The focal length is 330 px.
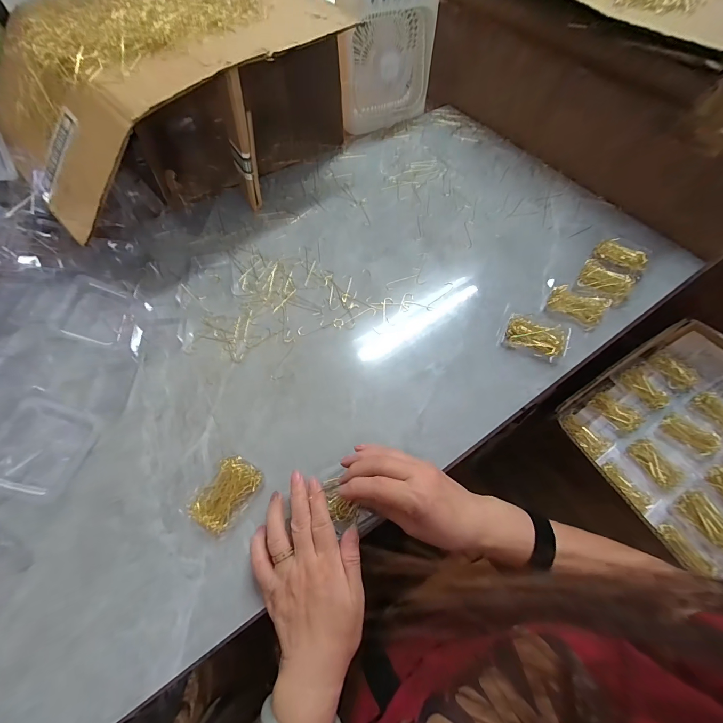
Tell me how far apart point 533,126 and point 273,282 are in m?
0.599

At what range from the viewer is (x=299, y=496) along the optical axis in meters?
0.326

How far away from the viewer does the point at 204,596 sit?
1.047 ft

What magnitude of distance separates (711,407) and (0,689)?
3.096 ft

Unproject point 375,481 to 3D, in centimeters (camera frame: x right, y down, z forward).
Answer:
(1.3, 11.0, 30.2)

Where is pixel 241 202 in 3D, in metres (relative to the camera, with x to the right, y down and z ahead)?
(-0.215, -0.284, 0.591)

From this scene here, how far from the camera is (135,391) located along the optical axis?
41.9 centimetres

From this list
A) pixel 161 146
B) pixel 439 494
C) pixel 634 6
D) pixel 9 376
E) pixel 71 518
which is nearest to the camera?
pixel 439 494

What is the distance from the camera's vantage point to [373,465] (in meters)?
0.313

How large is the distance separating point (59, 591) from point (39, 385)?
0.762 ft

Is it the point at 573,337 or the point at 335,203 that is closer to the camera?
the point at 573,337

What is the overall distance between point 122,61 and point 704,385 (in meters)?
1.002

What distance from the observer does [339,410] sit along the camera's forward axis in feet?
1.334

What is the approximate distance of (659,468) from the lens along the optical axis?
1.615 feet

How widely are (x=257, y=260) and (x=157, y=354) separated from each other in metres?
0.203

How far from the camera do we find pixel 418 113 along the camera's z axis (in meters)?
0.754

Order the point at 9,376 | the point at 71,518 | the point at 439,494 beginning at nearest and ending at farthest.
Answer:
1. the point at 439,494
2. the point at 71,518
3. the point at 9,376

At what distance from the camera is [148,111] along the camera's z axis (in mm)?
380

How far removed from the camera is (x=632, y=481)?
0.492 metres

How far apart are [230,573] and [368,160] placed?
71.3 cm

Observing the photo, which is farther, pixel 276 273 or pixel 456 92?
pixel 456 92

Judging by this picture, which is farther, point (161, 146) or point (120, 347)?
point (161, 146)

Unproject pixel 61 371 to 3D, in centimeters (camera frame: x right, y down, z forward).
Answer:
(-37.9, 1.3, 41.7)
